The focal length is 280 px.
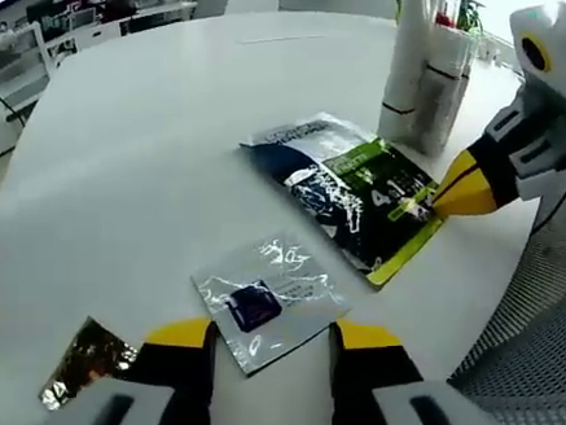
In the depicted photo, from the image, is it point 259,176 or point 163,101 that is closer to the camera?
point 259,176

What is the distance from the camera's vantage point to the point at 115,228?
15.9 cm

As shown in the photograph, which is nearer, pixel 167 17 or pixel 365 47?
pixel 365 47

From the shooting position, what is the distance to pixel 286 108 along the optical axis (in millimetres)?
277

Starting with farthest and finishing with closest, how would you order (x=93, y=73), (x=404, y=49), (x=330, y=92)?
(x=93, y=73), (x=330, y=92), (x=404, y=49)

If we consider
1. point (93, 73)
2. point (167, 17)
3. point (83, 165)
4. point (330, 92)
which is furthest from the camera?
point (167, 17)

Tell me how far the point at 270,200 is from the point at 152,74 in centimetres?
34.5

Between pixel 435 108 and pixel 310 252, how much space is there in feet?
0.552

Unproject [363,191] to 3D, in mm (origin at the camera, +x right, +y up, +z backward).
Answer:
(57, 15, -189)

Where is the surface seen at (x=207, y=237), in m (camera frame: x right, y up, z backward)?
(-0.045, -0.015, -0.160)

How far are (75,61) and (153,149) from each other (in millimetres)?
704

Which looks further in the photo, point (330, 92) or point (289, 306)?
point (330, 92)

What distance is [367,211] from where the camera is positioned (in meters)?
0.176

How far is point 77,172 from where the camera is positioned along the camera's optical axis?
196mm

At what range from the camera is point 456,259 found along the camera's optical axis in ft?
0.511

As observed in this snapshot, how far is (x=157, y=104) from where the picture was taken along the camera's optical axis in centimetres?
28.3

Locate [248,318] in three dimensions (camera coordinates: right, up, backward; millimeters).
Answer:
(-17, -53, -128)

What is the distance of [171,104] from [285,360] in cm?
28.9

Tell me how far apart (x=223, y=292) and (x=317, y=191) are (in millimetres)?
93

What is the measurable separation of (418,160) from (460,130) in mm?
129

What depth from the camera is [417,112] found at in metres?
0.215

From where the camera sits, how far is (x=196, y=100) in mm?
288

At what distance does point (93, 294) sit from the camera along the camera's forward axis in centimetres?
12.6
